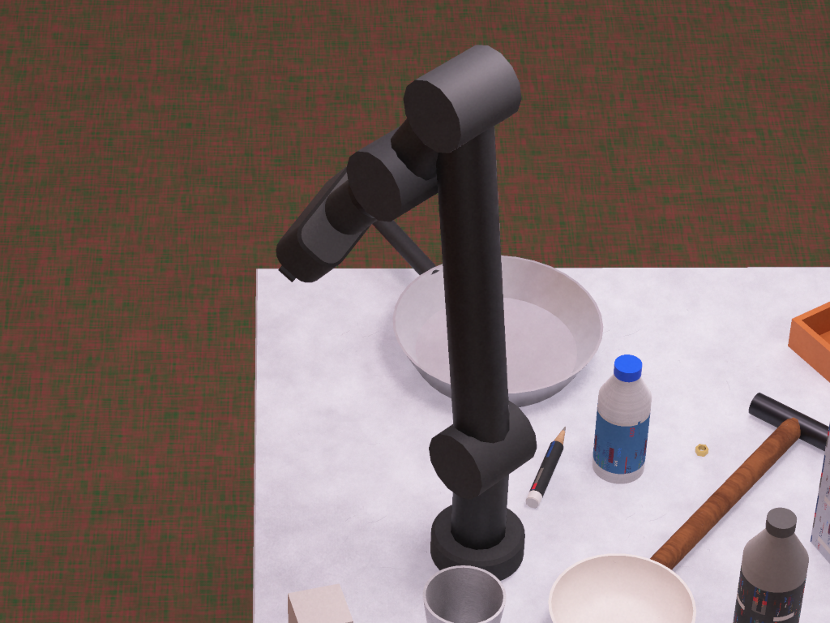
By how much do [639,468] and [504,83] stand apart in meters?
0.611

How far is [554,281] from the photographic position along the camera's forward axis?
335.2 centimetres

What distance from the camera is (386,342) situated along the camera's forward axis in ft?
10.876

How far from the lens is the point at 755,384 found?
10.753 ft

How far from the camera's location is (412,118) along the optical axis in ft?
8.912

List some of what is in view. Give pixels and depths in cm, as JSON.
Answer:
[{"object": "hammer", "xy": [745, 474], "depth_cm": 312.9}, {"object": "bottle", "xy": [622, 423], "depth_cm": 309.0}]

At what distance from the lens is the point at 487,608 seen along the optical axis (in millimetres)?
2931

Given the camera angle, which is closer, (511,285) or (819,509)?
(819,509)

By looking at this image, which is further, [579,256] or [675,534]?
[579,256]

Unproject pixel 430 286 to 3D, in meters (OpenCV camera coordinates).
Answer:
(0.018, -0.029, 3.345)

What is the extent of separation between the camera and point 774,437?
317.4 cm

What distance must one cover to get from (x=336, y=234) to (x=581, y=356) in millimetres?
476

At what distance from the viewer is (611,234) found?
448.5cm

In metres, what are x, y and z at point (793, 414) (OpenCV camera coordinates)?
(0.421, 0.115, 3.201)

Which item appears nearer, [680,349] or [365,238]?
[680,349]

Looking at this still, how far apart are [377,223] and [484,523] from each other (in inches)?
20.69

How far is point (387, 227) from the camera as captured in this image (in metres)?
3.383

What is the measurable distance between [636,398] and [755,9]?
200.8cm
